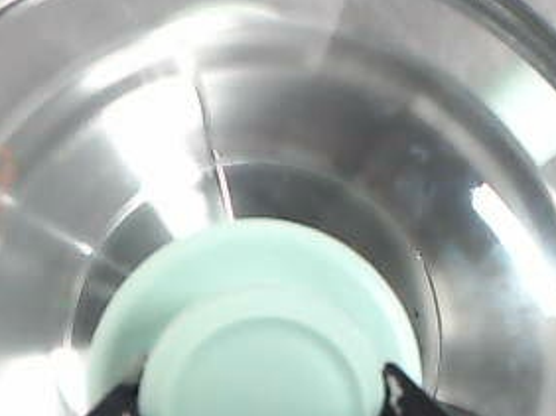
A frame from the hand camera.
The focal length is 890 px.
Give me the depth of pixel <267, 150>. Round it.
17 cm
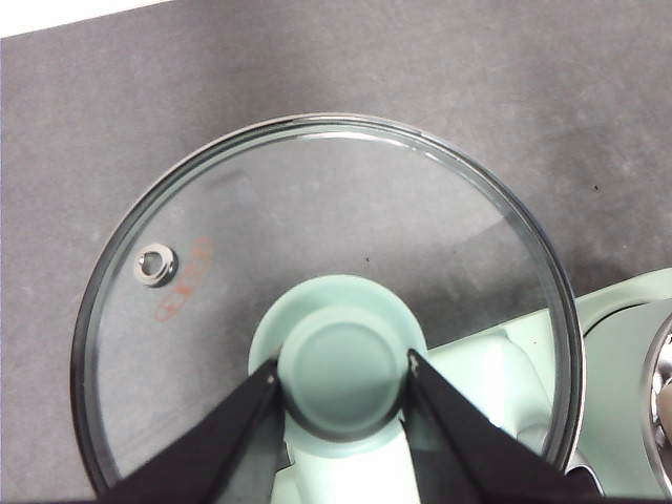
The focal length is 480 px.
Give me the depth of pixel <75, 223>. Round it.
39 cm
